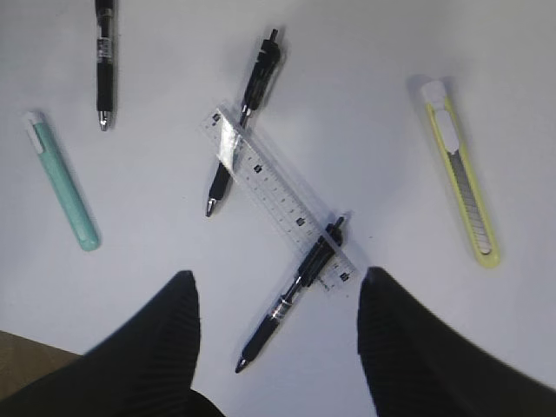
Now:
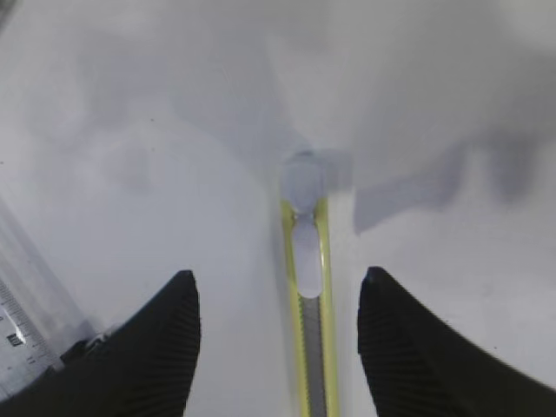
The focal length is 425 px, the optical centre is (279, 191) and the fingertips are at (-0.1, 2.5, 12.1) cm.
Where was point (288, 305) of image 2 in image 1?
[441, 159]
